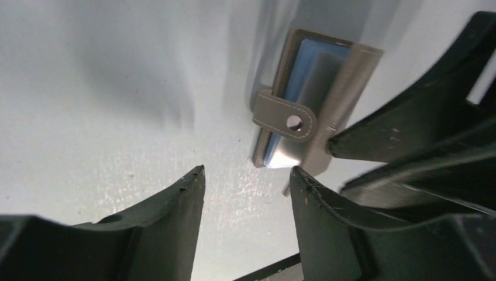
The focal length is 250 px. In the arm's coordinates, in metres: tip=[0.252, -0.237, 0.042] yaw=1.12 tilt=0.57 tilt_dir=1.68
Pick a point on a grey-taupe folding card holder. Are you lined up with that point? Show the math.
Grey-taupe folding card holder: pixel (333, 111)
Going straight down, the gripper lands at: (222, 142)
Gap right in the image ~ 0.075 m
Gap up in the image ~ 0.017 m
Image right, in the arm's axes = (cos(yaw), sin(yaw)) = (cos(1.12), sin(1.12)) = (0.436, 0.900)
Image up, in the arm's axes = (-sin(yaw), cos(yaw)) = (-0.900, 0.436)
Move = gap right * image right + gap up * image up = 0.075 * (0.436, 0.900) + 0.017 * (-0.900, 0.436) = (0.017, 0.075) m
Target = tip + move = (0.252, -0.237) + (0.017, 0.075) = (0.269, -0.162) m
Length of the move = sqrt(0.017**2 + 0.075**2) = 0.077 m
Lined up (within 0.02 m)? 0.077 >= 0.02, so no
